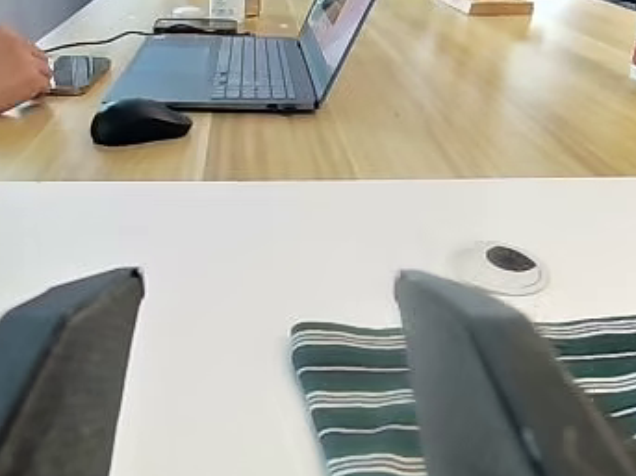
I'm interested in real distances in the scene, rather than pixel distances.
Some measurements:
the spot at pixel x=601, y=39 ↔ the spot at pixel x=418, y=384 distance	0.984 m
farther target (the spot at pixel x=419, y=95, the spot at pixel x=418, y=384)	the spot at pixel x=419, y=95
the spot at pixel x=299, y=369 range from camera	0.270 m
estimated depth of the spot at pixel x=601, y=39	0.921 m
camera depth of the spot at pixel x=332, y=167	0.487 m
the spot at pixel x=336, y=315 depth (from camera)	0.305 m
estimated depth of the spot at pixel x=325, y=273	0.334 m
